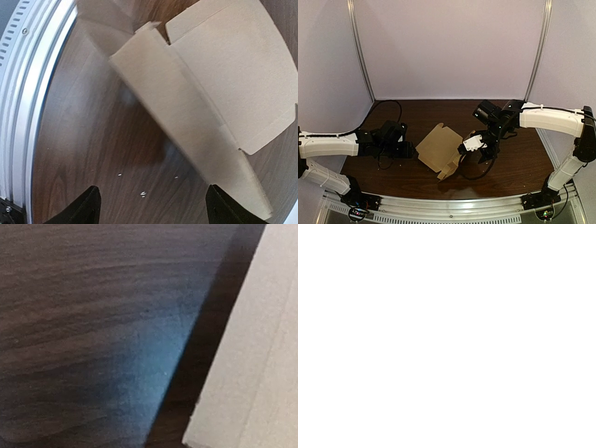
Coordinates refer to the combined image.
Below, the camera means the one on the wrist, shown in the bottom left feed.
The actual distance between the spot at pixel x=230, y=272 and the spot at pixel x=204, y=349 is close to 6 centimetres.
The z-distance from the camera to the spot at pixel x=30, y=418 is 17 centimetres.
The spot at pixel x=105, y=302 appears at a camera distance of 19 centimetres.
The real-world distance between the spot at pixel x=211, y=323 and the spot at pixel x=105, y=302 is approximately 7 centimetres.
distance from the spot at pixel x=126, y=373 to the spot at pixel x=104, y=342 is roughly 2 centimetres
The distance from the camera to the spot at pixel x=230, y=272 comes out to 21 centimetres.
